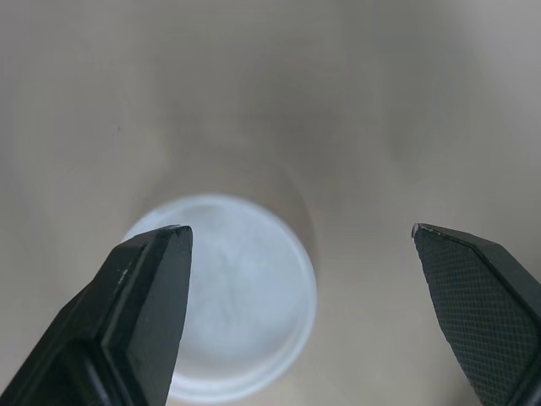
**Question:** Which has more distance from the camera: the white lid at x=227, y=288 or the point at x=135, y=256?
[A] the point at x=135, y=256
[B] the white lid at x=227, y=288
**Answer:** [B] the white lid at x=227, y=288

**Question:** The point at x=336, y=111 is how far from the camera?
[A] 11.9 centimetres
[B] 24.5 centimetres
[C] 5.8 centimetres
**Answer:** [A] 11.9 centimetres

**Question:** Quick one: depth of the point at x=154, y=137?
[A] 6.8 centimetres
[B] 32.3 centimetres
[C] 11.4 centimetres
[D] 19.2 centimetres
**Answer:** [C] 11.4 centimetres

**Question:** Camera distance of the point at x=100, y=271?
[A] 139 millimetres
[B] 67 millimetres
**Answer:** [B] 67 millimetres

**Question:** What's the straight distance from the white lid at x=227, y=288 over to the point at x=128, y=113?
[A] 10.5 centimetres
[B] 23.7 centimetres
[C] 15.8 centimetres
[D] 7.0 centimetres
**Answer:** [D] 7.0 centimetres

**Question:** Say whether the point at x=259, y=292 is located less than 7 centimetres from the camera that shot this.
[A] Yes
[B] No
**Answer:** [B] No

